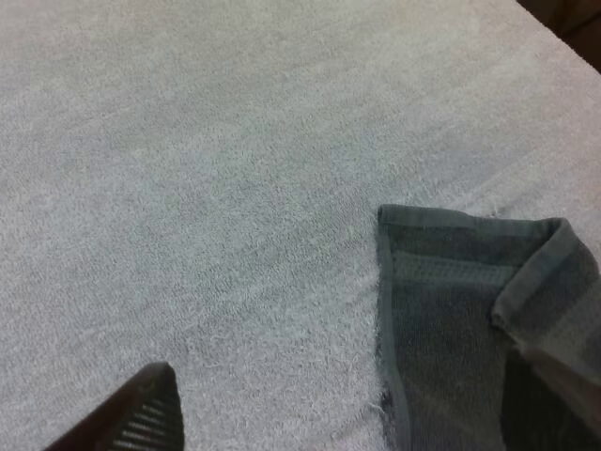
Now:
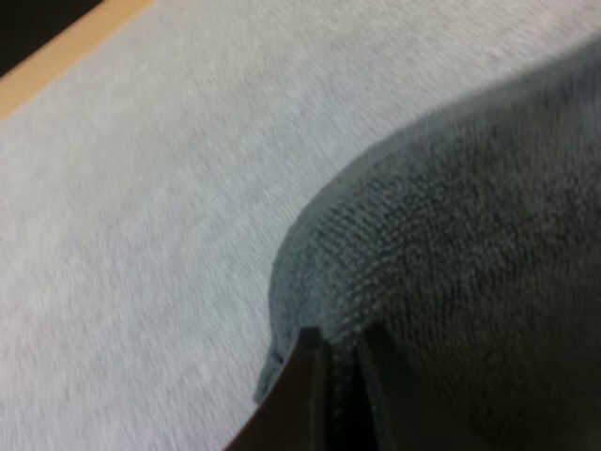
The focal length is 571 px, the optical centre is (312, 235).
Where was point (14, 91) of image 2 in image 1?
out of view
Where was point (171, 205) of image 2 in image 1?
[61, 97]
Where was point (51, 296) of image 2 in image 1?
out of view
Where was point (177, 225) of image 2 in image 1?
[64, 110]
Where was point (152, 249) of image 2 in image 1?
[42, 120]
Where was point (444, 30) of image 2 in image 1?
[263, 52]
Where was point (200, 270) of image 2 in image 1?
[75, 140]
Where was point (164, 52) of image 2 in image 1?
out of view
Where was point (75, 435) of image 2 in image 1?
out of view
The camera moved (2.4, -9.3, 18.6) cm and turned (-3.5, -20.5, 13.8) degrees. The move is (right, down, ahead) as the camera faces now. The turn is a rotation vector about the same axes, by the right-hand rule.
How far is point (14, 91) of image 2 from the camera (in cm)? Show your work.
Same point in image 1: out of view, so can't triangulate
Depth by eye: about 37.3 cm
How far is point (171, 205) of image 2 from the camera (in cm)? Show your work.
Same point in image 1: (61, 97)
Lens distortion: small
With the camera's turn undone = (61, 97) rotated by (3.5, 20.5, -13.8) degrees = (249, 110)
Disparity in y = 110 - 205 = -95 px
Pixels from centre = 110 - 235 = -125 px
Depth = (focal length * move down - pixels from centre * move ahead) / disparity = (571 * (-9.3) - (-125) * 18.6) / (-95) = (-5310.3 - (-2325)) / (-95) = -2985.3 / (-95) = 31.4 cm
